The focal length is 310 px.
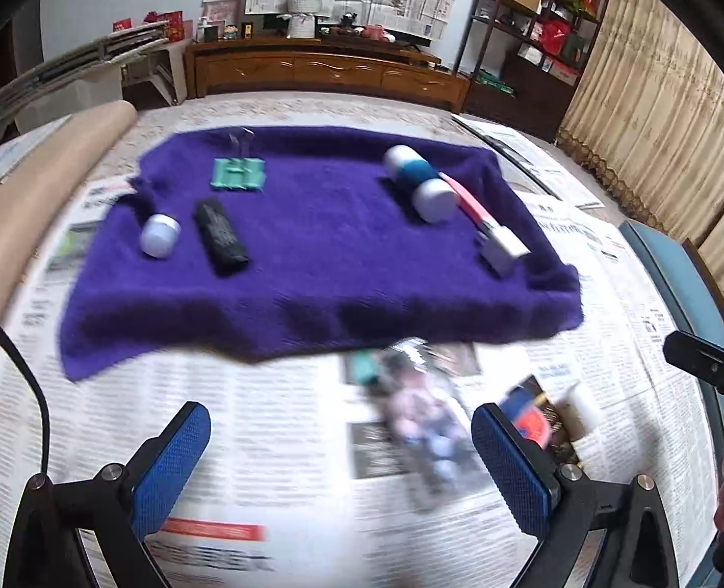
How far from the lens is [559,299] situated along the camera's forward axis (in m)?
0.186

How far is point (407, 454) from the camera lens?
5.55 inches

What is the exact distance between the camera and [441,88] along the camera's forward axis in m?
1.755

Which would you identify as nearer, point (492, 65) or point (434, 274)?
point (434, 274)

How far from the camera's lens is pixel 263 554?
0.099 m

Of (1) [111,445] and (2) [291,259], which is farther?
(2) [291,259]

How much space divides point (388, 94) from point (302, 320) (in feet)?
6.892

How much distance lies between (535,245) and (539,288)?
0.132 feet

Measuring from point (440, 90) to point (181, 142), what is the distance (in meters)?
2.093

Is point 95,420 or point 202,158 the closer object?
point 95,420

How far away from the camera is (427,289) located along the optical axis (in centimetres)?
16.2

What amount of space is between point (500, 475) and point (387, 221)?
20.1 centimetres

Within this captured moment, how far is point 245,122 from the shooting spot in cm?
35.0

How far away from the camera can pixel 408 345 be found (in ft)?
0.493

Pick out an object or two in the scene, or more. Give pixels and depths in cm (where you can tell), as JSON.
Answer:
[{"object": "small white USB light", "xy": [159, 235], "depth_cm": 17.5}, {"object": "clear jar", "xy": [417, 410]}, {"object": "white charger", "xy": [501, 249], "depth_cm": 22.3}, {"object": "beige bolster", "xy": [24, 201]}, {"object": "purple towel", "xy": [325, 252], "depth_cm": 21.1}, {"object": "black stick", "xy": [222, 237], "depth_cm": 19.0}]

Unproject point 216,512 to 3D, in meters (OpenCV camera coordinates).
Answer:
(-0.065, 0.099, 0.106)

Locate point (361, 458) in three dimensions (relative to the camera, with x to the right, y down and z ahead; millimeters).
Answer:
(1, 80, 138)

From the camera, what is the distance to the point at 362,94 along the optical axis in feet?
5.713
